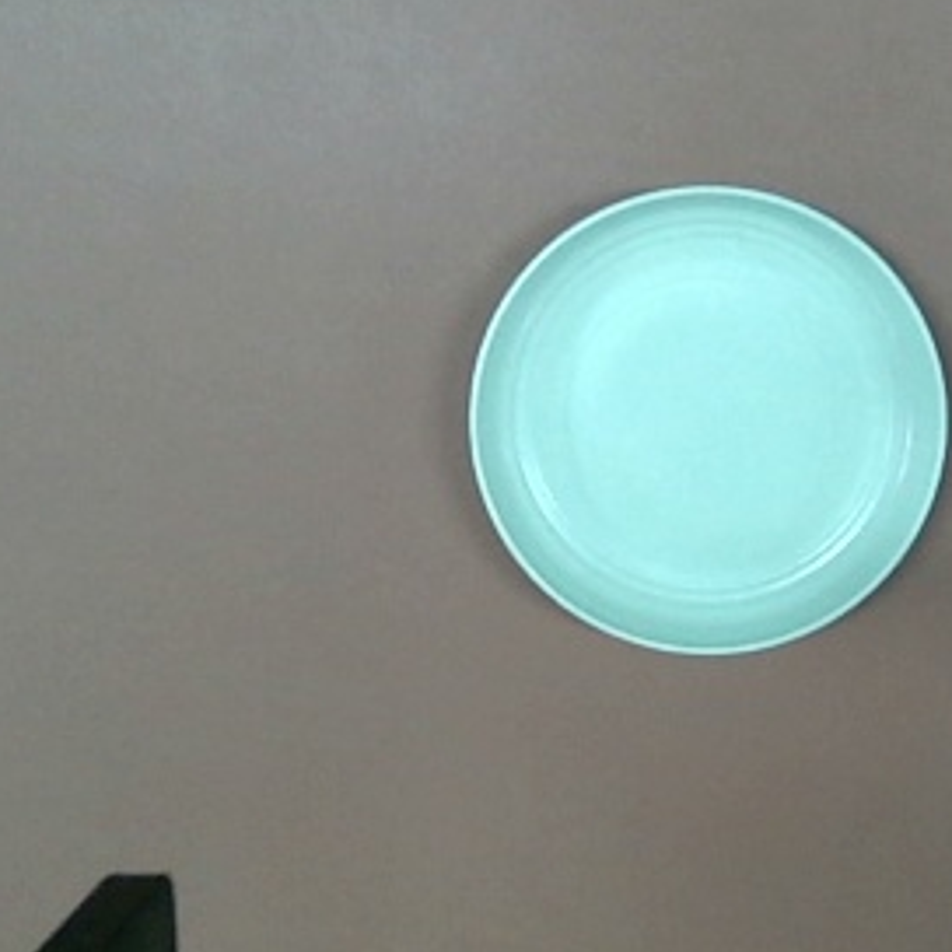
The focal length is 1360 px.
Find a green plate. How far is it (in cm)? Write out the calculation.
Location: (705, 407)
Edges: (470, 420), (946, 420)
Apparent size = 946 − 470 = 476 px
Actual size ≈ 19.9 cm
Distance = focal length × actual size ÷ apparent size = 1360 × 19.9 ÷ 476 = 56.9 cm
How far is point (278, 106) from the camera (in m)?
0.570
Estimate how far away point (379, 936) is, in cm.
64.4
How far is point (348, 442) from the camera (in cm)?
59.8
